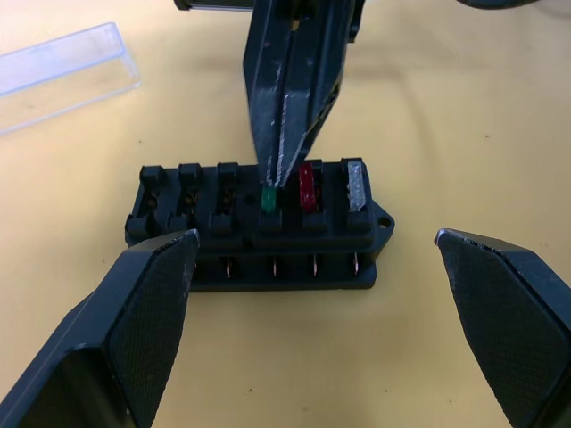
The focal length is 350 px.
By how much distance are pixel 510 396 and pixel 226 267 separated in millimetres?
92

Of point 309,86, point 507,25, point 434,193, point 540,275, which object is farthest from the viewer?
point 507,25

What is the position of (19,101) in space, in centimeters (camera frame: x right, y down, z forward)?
(-15.7, -6.5, 20.4)

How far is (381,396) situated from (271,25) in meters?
0.126

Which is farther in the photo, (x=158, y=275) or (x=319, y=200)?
(x=319, y=200)

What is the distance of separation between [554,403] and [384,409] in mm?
59

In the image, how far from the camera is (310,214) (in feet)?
0.386

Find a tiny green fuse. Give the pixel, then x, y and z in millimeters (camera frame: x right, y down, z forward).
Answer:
[267,197], at (-6, -5, 118)

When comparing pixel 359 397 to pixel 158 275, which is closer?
pixel 158 275

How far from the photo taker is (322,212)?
0.389ft

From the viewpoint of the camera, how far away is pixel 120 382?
2.34 inches

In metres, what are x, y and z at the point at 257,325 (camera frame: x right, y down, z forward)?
(-0.011, 0.042, 0.129)

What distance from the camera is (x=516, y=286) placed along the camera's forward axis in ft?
0.222

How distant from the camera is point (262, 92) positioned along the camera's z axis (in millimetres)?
112

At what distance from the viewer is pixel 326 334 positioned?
126 mm

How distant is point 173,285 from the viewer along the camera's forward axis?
0.084 metres

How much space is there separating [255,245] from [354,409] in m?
0.062

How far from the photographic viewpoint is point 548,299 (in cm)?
6.3

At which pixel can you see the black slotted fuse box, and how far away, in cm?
(260,223), 11.8 cm
